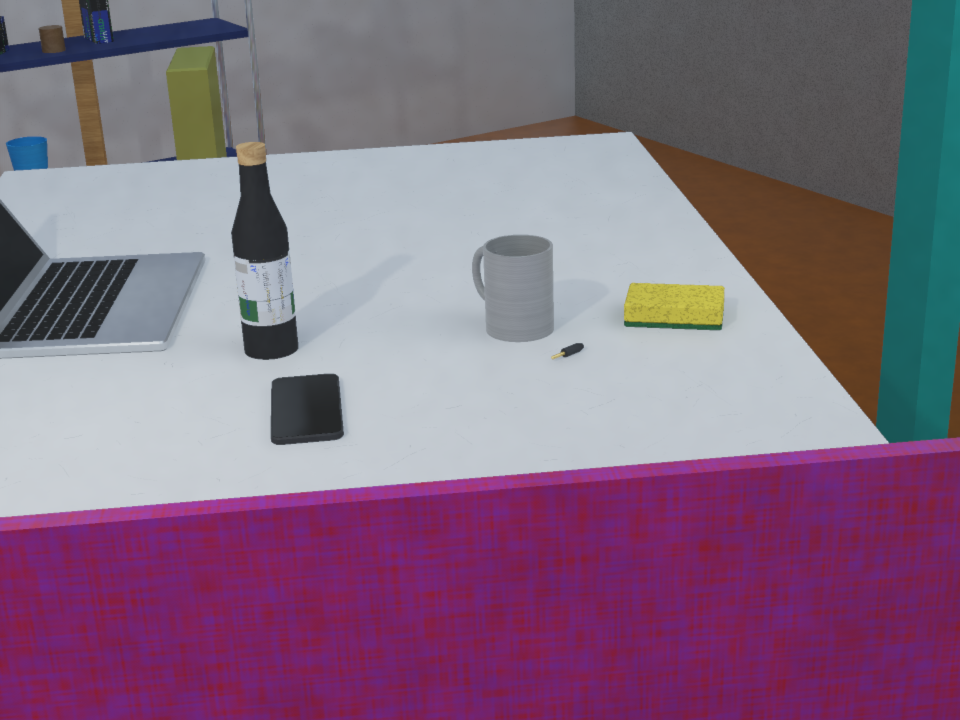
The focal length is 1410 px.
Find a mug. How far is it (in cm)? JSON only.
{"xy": [516, 287], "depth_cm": 153.2}
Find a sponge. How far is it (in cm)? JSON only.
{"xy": [674, 306], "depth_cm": 156.6}
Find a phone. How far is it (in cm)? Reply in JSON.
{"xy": [306, 409], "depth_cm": 139.9}
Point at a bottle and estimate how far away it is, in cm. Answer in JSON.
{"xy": [262, 262], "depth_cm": 149.3}
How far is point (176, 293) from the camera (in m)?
1.703
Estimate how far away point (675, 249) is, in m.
1.820
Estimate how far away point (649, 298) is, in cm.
158.8
